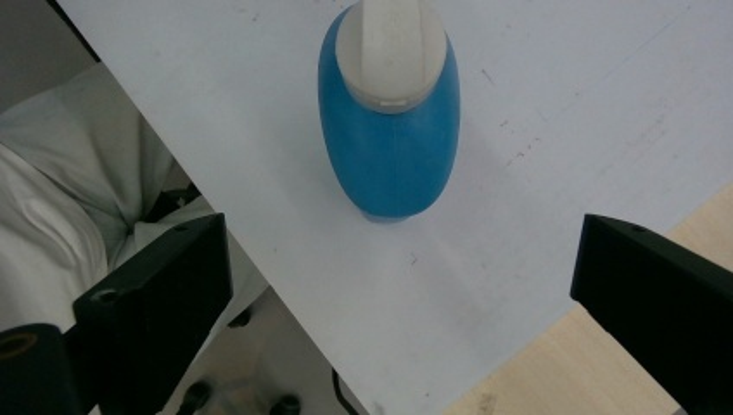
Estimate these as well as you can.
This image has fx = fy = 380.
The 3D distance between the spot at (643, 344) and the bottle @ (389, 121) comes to 8.9 cm.
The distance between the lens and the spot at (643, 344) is 7.7 cm.
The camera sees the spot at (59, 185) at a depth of 42.7 cm.
